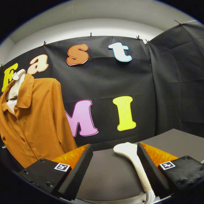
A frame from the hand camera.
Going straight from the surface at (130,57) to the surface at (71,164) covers 96.6 cm.
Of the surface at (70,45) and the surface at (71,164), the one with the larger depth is the surface at (70,45).
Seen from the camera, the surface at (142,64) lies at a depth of 83.1 cm.
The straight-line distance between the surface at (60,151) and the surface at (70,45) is 94.5 cm.
